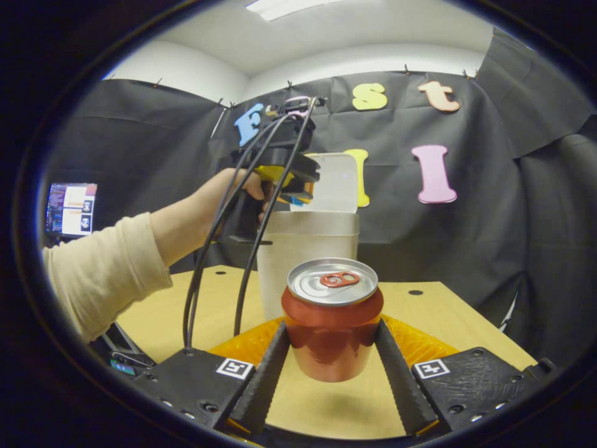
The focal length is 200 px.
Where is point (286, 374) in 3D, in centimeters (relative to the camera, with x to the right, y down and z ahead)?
(-3.7, 28.2, 24.2)

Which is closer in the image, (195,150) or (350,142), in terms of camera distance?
(350,142)

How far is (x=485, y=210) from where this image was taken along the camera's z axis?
536 millimetres

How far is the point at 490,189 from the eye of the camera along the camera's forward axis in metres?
0.520

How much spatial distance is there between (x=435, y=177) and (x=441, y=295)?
0.521 meters

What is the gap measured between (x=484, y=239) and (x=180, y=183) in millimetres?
1666

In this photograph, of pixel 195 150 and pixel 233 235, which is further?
pixel 195 150

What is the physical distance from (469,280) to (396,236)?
41.0 cm

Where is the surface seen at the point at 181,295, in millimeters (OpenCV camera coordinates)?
(-424, 268, 564)

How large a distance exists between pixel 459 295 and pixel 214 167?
5.189ft

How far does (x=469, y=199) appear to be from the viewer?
0.574 m

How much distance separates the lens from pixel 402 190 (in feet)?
2.346

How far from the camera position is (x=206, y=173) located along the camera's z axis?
1.198 m

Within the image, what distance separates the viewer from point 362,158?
2.667ft

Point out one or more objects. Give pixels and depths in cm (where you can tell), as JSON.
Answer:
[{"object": "red pop can", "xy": [332, 330], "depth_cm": 8.7}, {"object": "bin", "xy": [308, 249], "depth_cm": 34.9}, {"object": "wooden table", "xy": [433, 311], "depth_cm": 40.3}, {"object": "lit monitor", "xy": [71, 208]}]

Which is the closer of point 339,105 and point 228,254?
point 339,105

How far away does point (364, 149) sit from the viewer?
2.669 ft

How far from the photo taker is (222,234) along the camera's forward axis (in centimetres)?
22.6
